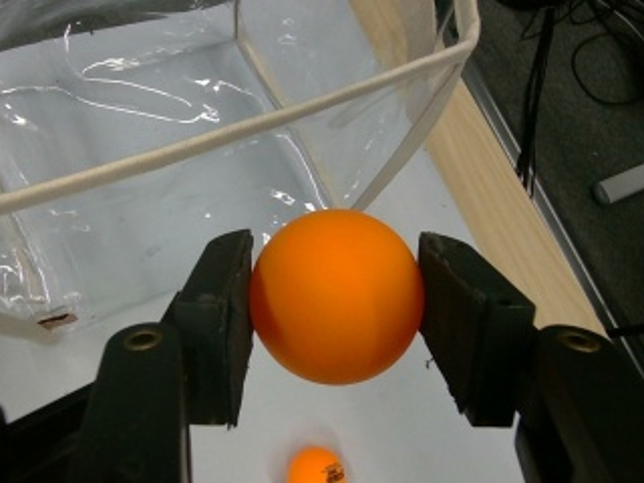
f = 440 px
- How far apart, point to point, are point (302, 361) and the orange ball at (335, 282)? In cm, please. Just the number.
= 1.7
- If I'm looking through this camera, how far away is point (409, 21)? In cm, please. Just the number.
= 25.2
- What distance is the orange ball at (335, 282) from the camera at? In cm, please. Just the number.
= 8.2
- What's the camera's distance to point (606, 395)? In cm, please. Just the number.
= 5.7
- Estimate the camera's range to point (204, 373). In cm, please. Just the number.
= 7.1
